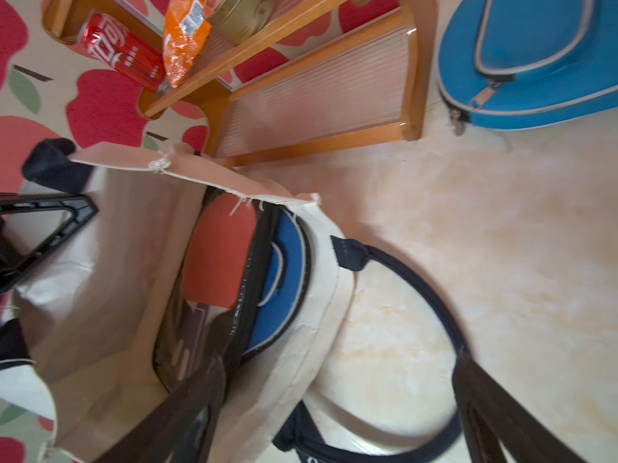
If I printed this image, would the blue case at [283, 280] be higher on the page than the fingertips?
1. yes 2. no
1. yes
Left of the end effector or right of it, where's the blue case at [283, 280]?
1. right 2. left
2. left
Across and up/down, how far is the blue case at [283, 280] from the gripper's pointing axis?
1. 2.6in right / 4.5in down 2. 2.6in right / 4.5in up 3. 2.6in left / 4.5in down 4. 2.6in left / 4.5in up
3. 2.6in left / 4.5in down
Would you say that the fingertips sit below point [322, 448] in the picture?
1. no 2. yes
1. no
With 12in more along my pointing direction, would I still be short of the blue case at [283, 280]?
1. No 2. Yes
1. No
